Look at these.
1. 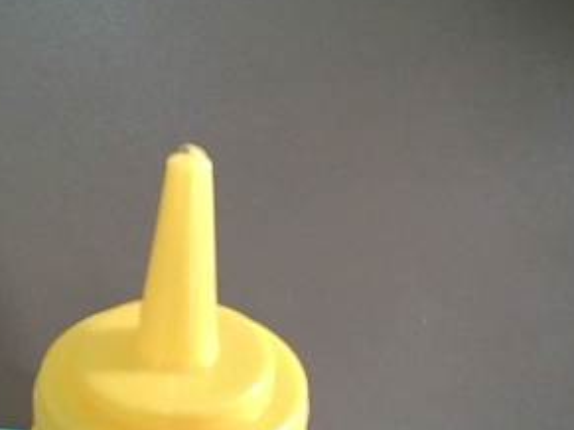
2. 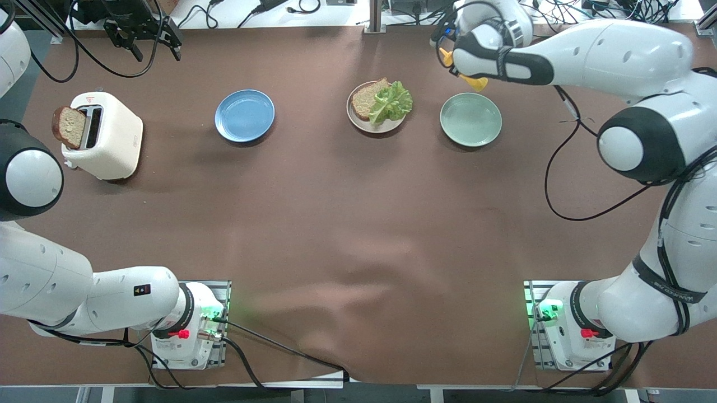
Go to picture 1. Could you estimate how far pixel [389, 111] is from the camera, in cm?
29.5
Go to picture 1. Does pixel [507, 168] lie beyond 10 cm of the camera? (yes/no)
Yes.
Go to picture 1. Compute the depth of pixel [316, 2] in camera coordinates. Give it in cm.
28.7
